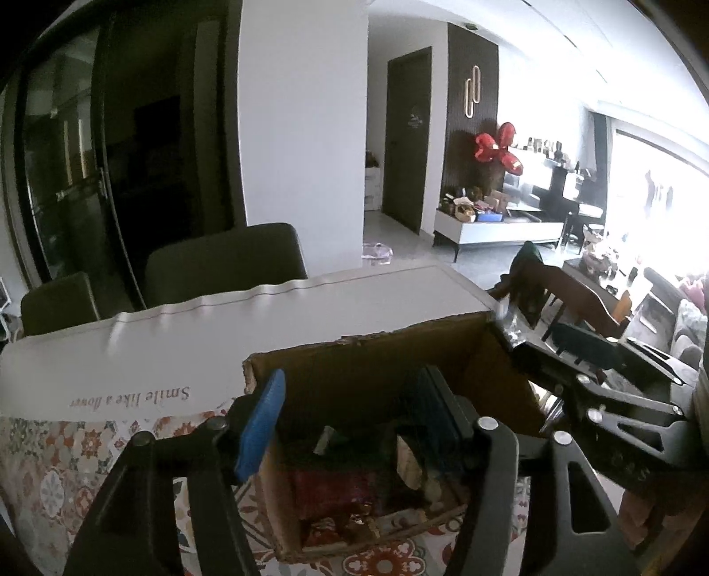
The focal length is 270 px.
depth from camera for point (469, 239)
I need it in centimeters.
About 221.1 centimeters.

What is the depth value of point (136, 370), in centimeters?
Somewhere near 34.6 centimeters.

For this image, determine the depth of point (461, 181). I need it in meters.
The depth is 2.319 meters.

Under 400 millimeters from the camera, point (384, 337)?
yes

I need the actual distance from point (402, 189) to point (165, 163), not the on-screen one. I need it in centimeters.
About 257.6 centimeters, straight-line.

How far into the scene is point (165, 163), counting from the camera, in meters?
Approximately 1.017 meters.

